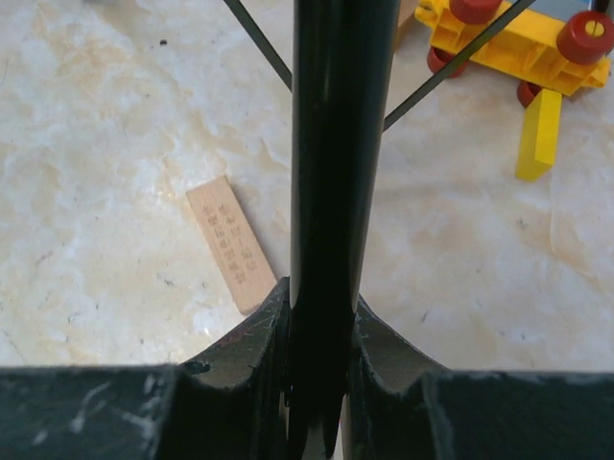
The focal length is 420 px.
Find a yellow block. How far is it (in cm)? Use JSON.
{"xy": [542, 117], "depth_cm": 24.4}
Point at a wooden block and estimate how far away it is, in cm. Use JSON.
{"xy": [240, 258], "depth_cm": 22.3}
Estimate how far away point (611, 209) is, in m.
0.256
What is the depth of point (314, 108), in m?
0.064
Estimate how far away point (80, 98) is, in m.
0.259
